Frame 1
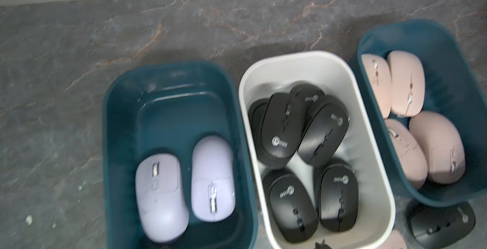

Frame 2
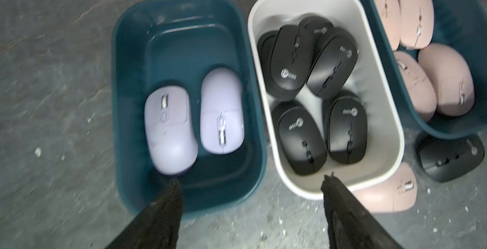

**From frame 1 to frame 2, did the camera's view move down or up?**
down

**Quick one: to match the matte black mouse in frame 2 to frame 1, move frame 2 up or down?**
down

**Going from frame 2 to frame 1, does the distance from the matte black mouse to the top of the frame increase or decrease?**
increase

